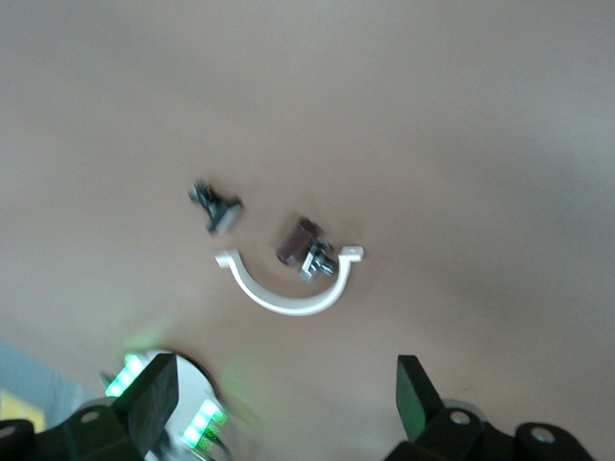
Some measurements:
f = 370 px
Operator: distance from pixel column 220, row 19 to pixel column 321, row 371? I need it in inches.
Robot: 19.6 inches
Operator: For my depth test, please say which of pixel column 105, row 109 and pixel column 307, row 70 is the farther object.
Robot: pixel column 105, row 109
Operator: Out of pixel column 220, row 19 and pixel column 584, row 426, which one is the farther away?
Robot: pixel column 584, row 426
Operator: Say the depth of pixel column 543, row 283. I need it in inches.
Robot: 17.3 inches
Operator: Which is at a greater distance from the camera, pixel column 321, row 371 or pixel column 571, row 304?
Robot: pixel column 321, row 371
